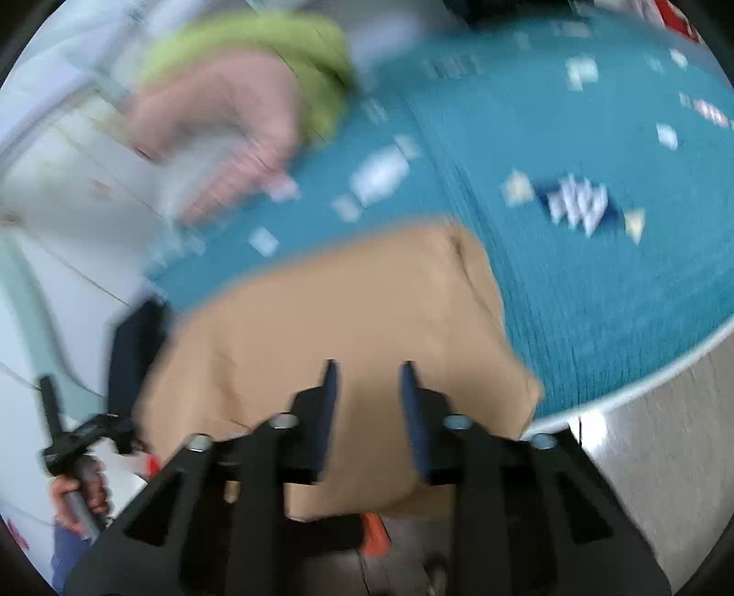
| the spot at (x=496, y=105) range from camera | 336 mm |
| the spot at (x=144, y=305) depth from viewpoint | 505 mm |
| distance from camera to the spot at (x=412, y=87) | 489 mm |
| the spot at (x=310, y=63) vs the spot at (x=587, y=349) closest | the spot at (x=587, y=349) |
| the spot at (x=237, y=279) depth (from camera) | 448 mm |
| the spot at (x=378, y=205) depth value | 353 mm |
